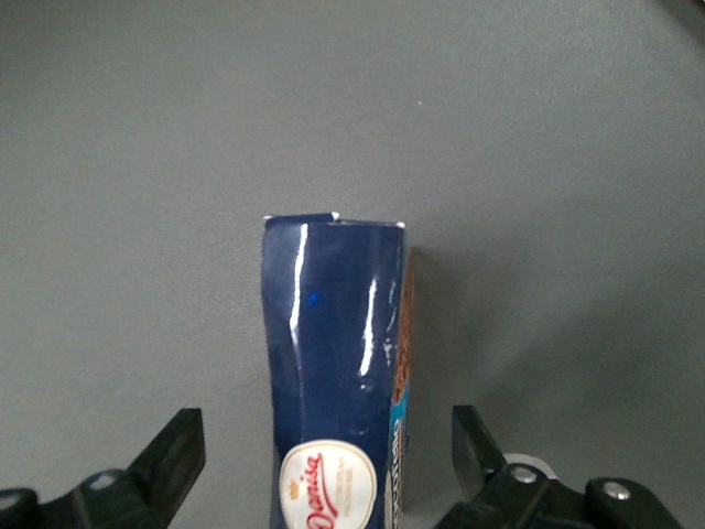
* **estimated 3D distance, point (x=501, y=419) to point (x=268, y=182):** 19 cm.
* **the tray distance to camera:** Not found.
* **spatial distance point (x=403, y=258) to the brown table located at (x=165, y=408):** Can't see any brown table.
